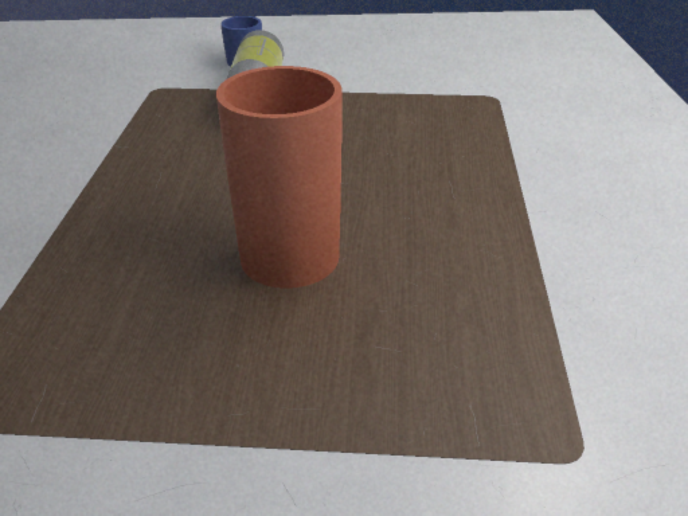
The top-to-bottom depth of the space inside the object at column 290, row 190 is 0.113 meters.
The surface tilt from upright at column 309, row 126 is 1°.
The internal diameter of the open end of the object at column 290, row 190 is 0.063 meters.
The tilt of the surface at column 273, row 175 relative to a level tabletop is 89°.
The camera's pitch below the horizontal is 37°.
